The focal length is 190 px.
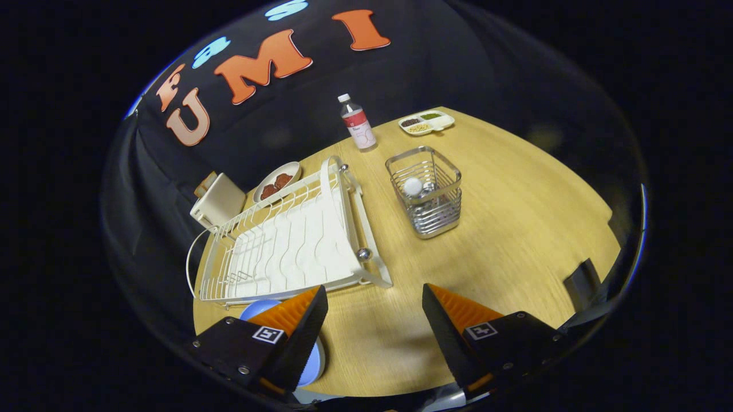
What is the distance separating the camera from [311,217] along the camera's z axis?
14.20 inches

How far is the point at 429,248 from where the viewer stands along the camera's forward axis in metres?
0.21

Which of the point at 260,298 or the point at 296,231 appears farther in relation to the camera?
the point at 296,231

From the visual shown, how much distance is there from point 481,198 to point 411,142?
281mm

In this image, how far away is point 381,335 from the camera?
153 millimetres

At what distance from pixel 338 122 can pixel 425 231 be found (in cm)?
60.1

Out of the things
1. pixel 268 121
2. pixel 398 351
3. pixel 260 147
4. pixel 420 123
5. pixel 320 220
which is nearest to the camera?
pixel 398 351

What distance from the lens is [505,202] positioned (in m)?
0.21

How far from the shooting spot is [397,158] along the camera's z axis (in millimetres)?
234

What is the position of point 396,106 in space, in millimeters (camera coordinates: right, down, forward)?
(94, -464, 596)

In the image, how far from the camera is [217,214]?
42.4 centimetres

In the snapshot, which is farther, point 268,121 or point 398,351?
point 268,121

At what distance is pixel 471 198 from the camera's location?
24.4 cm

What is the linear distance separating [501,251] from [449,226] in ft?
0.24

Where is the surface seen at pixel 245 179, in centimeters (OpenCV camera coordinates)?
(-56.5, -17.4, 69.4)

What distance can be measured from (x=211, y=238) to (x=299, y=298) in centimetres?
69.0

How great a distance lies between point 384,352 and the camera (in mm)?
136
